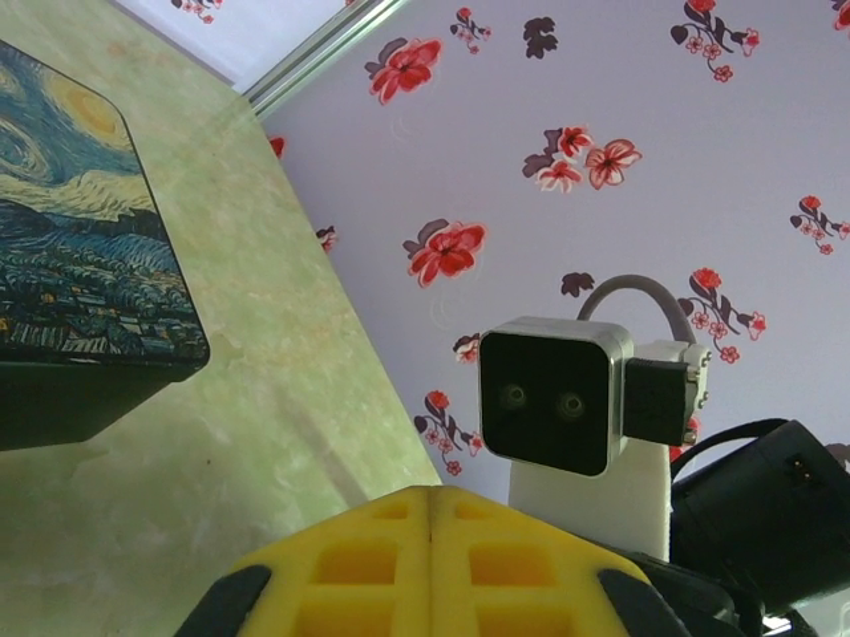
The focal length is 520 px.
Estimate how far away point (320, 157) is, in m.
0.792
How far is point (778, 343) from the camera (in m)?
0.604
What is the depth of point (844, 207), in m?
0.590
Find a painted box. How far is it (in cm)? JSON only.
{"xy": [101, 328], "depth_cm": 21.0}
